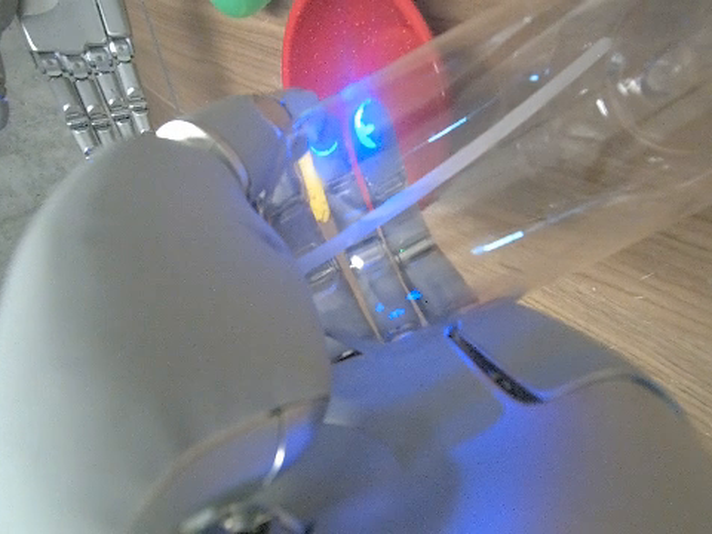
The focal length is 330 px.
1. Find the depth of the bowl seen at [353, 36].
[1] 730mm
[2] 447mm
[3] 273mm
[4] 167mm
3
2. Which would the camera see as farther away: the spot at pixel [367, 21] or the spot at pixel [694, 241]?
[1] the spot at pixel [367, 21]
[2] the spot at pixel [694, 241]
1
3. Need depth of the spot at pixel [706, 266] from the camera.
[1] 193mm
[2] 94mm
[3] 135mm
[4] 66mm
1
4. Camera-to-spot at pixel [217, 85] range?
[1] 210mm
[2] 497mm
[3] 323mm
2
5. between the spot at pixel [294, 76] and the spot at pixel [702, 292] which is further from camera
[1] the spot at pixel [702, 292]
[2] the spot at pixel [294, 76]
2
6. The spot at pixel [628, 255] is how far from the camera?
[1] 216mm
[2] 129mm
1
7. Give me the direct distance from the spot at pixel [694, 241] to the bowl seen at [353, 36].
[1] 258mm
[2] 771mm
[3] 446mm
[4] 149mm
1
